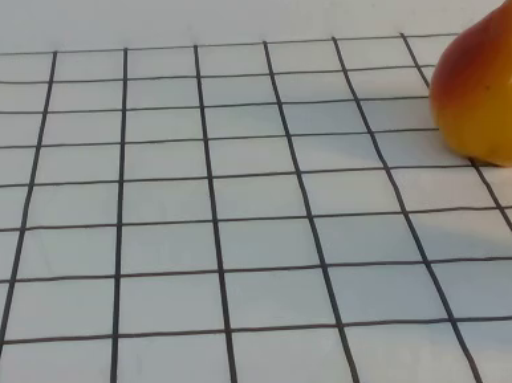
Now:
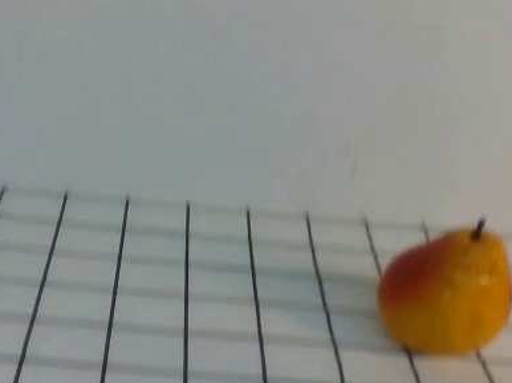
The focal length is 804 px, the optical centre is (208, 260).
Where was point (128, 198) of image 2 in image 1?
[125, 48]
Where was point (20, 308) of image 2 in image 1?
[15, 175]
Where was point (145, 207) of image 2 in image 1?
[146, 54]
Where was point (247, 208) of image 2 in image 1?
[263, 40]
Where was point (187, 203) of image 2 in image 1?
[194, 44]
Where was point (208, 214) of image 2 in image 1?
[220, 51]
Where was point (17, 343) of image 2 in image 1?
[16, 210]
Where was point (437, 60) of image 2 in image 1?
out of view
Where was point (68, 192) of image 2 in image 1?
[57, 51]
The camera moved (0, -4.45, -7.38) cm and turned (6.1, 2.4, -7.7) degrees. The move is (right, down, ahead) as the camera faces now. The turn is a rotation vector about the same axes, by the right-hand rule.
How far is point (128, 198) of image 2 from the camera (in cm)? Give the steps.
Match in image 1: (125, 48)
Lens distortion: small
With the camera's turn undone = (125, 48) rotated by (-6.1, -2.4, 7.7) degrees = (116, 125)
Disparity in y = 125 - 198 = -73 px
Pixels from centre = 125 - 260 = -135 px
Depth = (focal length * move down - pixels from centre * move ahead) / disparity = (804 * (-4.45) - (-135) * (-7.38)) / (-73) = (-3577.8 - 996.3) / (-73) = -4574.1 / (-73) = 62.7 cm
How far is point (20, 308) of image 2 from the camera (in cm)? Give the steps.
Match in image 1: (15, 175)
Lens distortion: small
With the camera's turn undone = (15, 175) rotated by (-6.1, -2.4, 7.7) degrees = (-12, 233)
Disparity in y = 233 - 308 = -75 px
Pixels from centre = 233 - 260 = -27 px
Depth = (focal length * move down - pixels from centre * move ahead) / disparity = (804 * (-4.45) - (-27) * (-7.38)) / (-75) = (-3577.8 - 199.26) / (-75) = -3777.06 / (-75) = 50.4 cm
